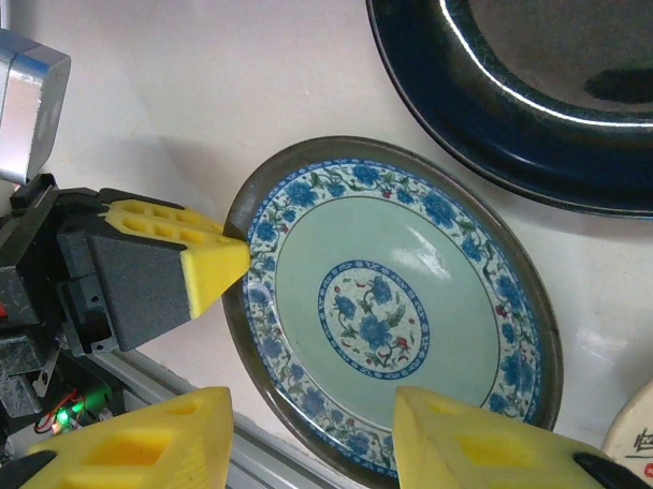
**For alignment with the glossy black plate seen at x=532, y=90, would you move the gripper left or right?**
Right.

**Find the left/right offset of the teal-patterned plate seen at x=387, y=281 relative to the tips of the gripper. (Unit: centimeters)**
Right by 3.0 centimeters.

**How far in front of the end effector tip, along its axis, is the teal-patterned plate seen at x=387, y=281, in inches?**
About 3.1 inches.

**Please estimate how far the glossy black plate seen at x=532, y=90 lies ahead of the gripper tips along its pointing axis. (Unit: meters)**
About 0.058 meters.

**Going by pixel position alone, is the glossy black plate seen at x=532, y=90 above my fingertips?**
Yes.

